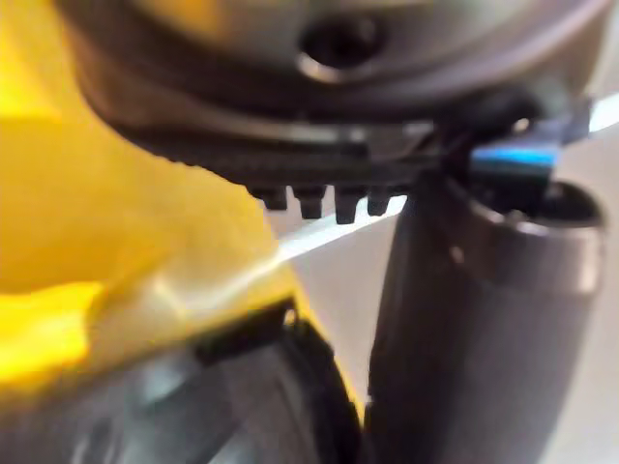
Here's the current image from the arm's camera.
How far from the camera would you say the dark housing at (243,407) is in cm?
10.6

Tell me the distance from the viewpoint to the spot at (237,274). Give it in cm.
21.7

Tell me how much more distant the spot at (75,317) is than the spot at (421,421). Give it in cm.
4.0

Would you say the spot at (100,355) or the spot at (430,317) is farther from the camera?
spot at (100,355)

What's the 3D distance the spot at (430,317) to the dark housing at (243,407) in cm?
8.3

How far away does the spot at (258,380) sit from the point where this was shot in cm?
11.4

